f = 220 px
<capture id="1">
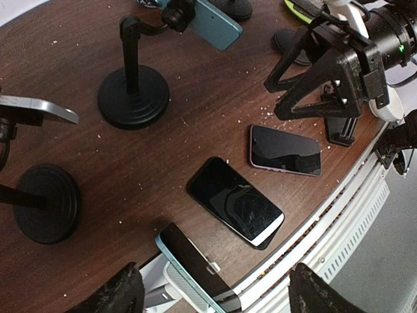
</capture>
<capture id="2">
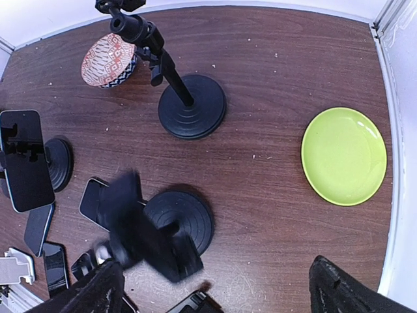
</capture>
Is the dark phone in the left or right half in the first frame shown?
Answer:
right
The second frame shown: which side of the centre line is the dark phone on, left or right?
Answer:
left
